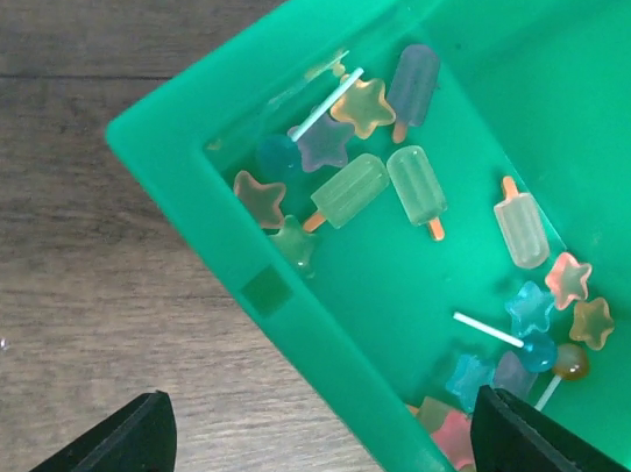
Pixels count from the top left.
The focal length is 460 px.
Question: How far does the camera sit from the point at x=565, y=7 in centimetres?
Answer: 12.4 centimeters

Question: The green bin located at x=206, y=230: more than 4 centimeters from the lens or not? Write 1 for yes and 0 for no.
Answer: 1

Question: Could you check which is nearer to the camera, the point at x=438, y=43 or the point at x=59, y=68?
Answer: The point at x=59, y=68

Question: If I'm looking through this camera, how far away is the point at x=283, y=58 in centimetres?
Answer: 9.7 centimeters

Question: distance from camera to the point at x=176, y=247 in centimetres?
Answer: 14.5 centimeters

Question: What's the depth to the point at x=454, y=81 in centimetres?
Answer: 16.5 centimeters

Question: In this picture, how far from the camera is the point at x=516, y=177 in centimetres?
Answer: 17.2 centimeters

